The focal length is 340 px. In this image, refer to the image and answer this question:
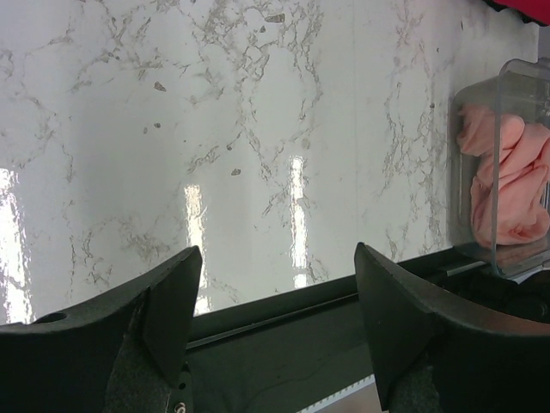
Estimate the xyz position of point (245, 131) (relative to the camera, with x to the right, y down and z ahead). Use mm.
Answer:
(-35, -78, 344)

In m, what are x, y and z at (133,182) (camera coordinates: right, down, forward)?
(-0.127, -0.022, 0.291)

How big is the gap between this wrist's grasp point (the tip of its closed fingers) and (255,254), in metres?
0.216

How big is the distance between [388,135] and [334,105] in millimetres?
102

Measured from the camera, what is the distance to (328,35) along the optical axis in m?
0.390

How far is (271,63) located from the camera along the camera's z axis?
0.353m

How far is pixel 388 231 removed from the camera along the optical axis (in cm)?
47.2

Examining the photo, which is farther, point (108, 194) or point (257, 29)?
point (257, 29)

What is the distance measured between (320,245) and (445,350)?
1.125 ft

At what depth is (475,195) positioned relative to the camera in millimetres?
567

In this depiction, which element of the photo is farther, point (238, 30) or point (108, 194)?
point (238, 30)

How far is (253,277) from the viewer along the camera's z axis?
0.363m

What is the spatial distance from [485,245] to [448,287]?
94mm

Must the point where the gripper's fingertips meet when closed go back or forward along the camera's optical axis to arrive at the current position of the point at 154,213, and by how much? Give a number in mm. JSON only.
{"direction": "forward", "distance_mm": 153}

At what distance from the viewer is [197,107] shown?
0.315 metres

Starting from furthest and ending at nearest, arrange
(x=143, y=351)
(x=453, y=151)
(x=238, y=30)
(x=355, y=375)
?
(x=453, y=151) > (x=355, y=375) > (x=238, y=30) > (x=143, y=351)

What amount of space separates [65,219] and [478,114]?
0.558m

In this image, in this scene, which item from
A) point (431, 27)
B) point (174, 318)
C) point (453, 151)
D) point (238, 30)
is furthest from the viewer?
point (453, 151)

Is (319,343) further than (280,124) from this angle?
Yes

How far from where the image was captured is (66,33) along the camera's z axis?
10.09 inches

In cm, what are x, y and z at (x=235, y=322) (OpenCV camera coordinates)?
(-4.7, 12.1, 35.7)

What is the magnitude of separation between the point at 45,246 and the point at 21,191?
0.045 meters

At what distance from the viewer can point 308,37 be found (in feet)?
1.230

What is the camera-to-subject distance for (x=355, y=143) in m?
0.425

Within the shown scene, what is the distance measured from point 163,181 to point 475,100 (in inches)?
18.62

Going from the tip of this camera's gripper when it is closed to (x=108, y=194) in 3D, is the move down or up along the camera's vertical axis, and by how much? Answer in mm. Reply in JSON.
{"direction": "up", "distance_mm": 30}

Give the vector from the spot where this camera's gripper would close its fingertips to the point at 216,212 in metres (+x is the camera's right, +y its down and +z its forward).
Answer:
(-0.060, -0.015, 0.185)
